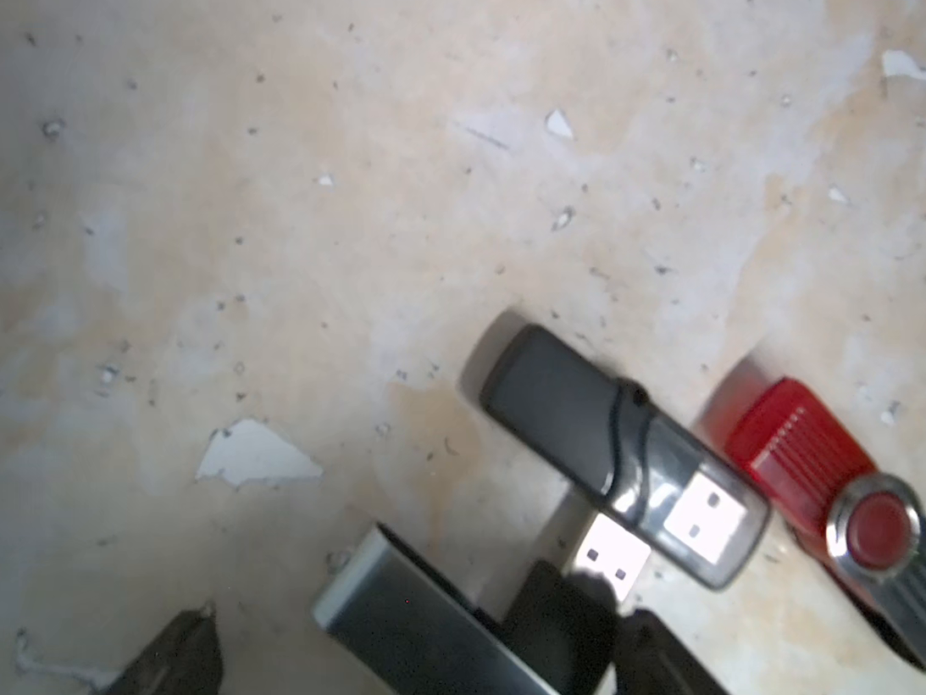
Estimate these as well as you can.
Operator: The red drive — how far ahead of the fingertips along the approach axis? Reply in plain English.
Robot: The gripper's remaining advance to be level with the red drive is 9 mm.
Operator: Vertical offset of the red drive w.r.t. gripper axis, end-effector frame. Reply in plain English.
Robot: The up/down offset of the red drive from the tool axis, in the gripper frame, is 17 mm up.
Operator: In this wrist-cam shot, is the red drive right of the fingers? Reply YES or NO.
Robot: YES
